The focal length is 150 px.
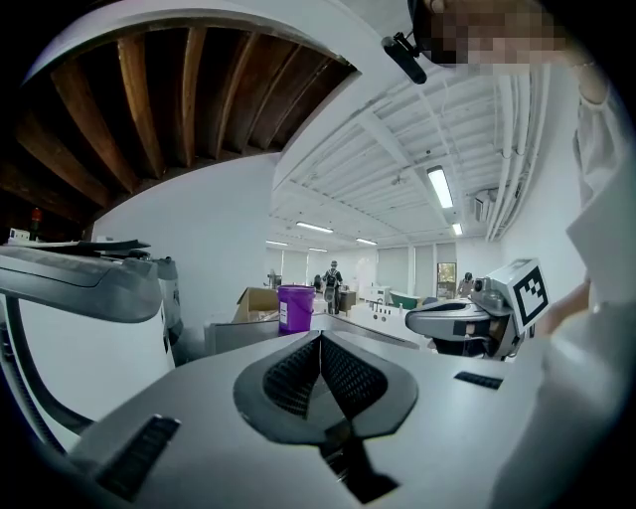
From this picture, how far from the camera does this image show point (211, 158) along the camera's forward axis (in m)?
1.110

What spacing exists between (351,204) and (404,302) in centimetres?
360.6

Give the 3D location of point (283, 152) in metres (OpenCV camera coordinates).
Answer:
(-0.404, -1.219, 1.538)

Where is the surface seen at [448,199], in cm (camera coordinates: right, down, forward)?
(203.5, -87.5, 179.9)

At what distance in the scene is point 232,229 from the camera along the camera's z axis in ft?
4.412

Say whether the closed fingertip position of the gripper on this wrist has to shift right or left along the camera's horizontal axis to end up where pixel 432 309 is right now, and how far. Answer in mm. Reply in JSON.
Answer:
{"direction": "right", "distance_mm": 167}

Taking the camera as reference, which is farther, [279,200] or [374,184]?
[279,200]

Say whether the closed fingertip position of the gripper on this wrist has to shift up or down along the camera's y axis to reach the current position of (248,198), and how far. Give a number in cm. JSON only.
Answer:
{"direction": "up", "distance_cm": 66.2}

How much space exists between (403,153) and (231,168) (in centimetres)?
196.7

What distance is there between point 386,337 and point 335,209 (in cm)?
296.5

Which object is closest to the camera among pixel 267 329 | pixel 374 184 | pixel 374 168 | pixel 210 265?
pixel 267 329

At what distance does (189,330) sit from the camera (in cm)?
107.6

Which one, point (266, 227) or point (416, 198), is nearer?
point (266, 227)

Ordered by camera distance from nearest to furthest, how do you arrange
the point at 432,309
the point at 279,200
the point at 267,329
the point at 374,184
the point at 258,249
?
the point at 432,309 < the point at 267,329 < the point at 258,249 < the point at 374,184 < the point at 279,200

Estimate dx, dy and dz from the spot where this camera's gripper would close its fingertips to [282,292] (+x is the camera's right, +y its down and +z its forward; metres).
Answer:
(-0.146, 0.094, 0.458)

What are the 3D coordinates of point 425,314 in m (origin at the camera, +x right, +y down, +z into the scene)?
(0.141, 0.077, 0.162)

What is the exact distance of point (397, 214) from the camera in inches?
136.12

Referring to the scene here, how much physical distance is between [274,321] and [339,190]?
8.777 feet

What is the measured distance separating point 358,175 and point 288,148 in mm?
1253

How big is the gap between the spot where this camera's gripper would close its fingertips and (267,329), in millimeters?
555

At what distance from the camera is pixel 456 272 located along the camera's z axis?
3.849 metres

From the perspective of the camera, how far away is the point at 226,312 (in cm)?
132.2

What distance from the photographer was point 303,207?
3.450 metres

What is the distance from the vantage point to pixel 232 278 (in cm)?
136.1

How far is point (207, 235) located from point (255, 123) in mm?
1154

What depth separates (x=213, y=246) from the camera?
1.229 m
